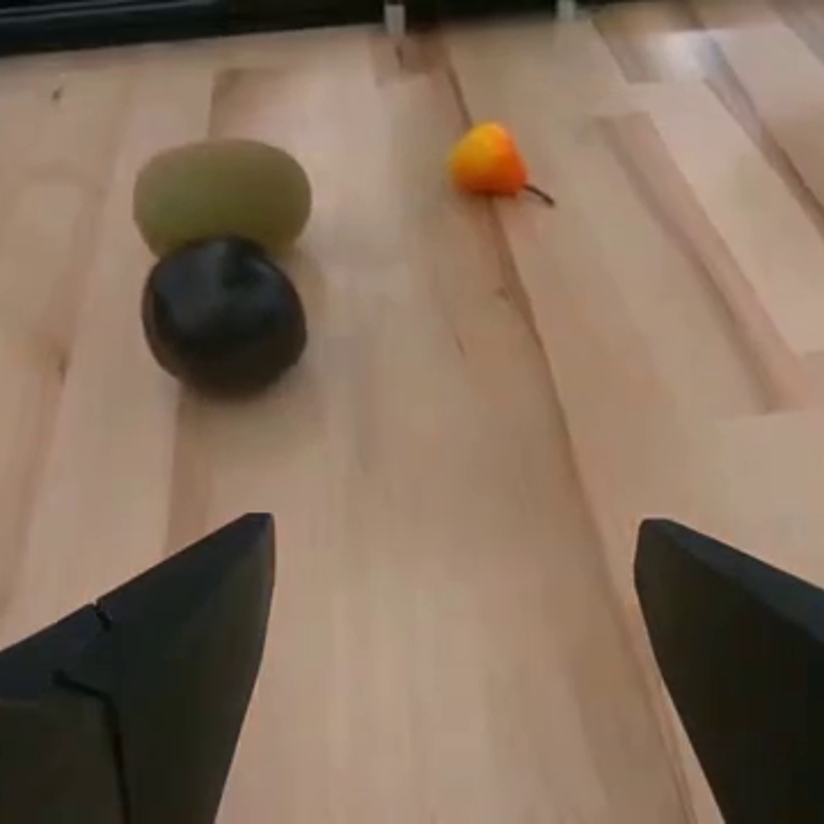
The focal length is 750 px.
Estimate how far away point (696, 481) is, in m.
0.25
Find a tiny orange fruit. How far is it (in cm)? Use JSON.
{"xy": [488, 159], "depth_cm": 33.2}
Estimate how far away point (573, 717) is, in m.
0.20
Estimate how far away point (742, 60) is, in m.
0.42
